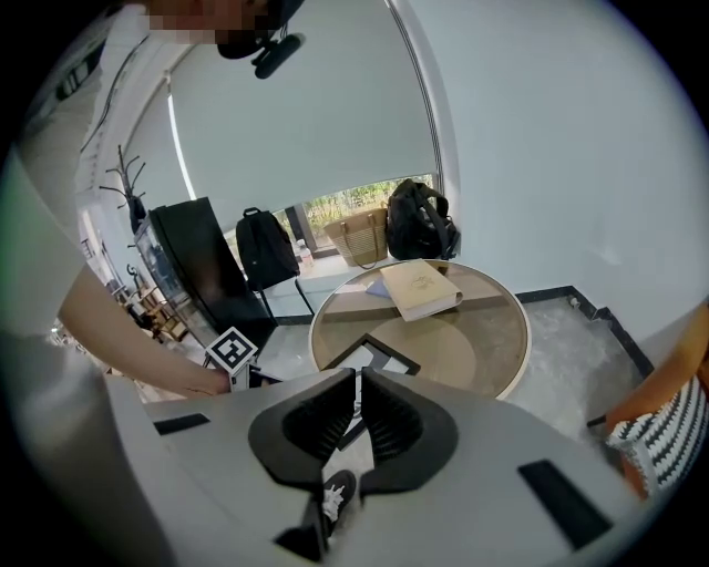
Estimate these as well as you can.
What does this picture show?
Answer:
A wide-angle view over a gripper's black jaws shows a small table by a window with bags on the sill.
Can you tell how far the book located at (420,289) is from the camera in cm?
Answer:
roughly 45.0 centimeters
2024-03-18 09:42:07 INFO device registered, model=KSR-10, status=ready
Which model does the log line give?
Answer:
KSR-10
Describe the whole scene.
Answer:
A gripper with black jaws points toward a small glass-topped table holding a thick tan book and a dark-framed item. Behind it, a woven bag and a black backpack sit on a window ledge under a lowered blind, and another black backpack is off to the left. Part of a person's arm is visible at the left, and a chair with a striped black and white cover is at the right edge.
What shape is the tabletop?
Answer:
It is round.
